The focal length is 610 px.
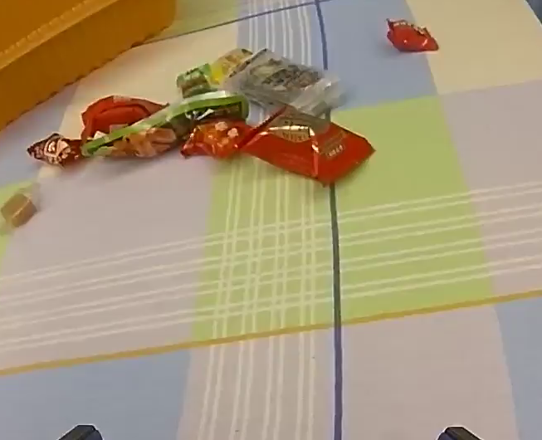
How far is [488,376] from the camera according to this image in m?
0.252

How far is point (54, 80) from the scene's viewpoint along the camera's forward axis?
1.717 ft

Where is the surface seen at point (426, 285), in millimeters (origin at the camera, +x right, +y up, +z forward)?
(75, -31, 295)

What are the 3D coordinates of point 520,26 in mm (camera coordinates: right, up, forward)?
(193, 156, 445)

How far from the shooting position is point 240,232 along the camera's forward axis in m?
0.353

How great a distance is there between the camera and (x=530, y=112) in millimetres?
370

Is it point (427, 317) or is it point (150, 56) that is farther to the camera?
point (150, 56)

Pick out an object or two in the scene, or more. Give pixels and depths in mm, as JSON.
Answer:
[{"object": "big red packet", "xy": [313, 149], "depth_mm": 349}]

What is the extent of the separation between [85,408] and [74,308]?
70mm

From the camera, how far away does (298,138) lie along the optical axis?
35.9cm

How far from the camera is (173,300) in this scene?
329 millimetres

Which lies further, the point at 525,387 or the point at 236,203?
the point at 236,203

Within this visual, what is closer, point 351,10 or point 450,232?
point 450,232

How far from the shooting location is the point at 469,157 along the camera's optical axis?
353 millimetres

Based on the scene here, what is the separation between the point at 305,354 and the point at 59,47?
0.363m

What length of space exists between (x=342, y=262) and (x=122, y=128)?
0.205m

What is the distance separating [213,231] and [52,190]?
147mm

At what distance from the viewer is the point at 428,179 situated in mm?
347
